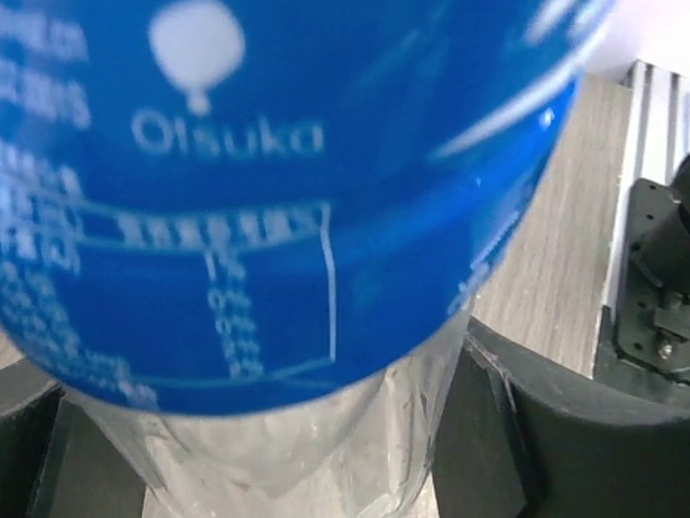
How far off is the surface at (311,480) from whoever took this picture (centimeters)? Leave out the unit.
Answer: 9.9
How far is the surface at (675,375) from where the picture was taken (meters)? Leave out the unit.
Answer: 0.442
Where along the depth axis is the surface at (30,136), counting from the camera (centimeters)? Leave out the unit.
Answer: 5.2
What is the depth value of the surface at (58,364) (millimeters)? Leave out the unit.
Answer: 70
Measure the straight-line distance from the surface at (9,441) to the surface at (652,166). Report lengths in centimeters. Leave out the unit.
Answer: 63.2
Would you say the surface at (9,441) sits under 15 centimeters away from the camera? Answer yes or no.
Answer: yes
